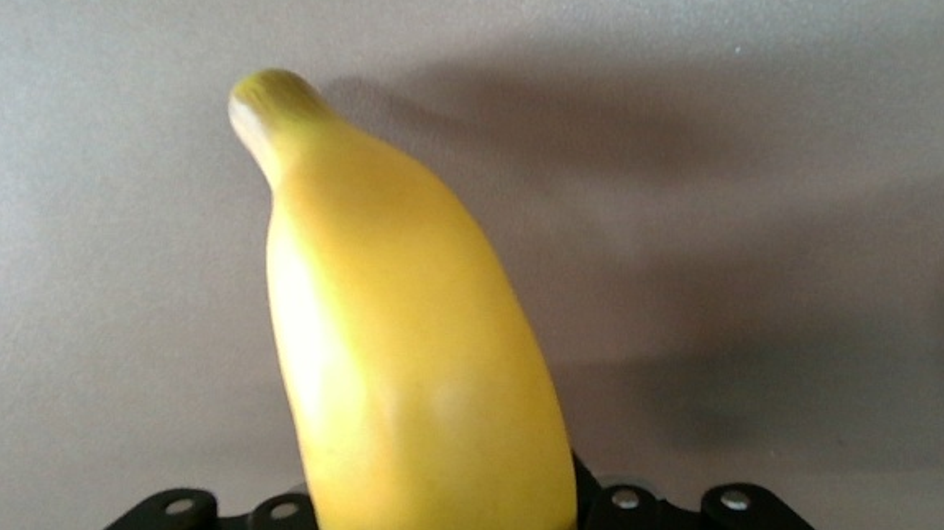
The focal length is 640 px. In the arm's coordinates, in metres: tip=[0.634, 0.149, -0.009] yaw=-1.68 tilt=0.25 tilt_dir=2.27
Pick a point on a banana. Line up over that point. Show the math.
Banana: at (411, 351)
Spot straight below the gripper: (489, 448)
Gap right in the picture ~ 0.006 m (measured in the arm's xy plane; from this camera angle, the point appears left of the landing spot)
Gap up in the picture ~ 0.061 m
Picture right, in the arm's axes = (cos(yaw), sin(yaw)) = (cos(-1.68), sin(-1.68)) = (-0.109, -0.994)
Picture up, in the arm's axes = (-sin(yaw), cos(yaw)) = (0.994, -0.109)
Move = gap right * picture right + gap up * picture up = 0.006 * (-0.109, -0.994) + 0.061 * (0.994, -0.109) = (0.060, -0.013) m
Goal = tip + move = (0.634, 0.149) + (0.060, -0.013) = (0.694, 0.136) m
Distance to move = sqrt(0.060**2 + (-0.013)**2) = 0.061 m
Lined up already (within 0.02 m)? 0.061 >= 0.02, so no
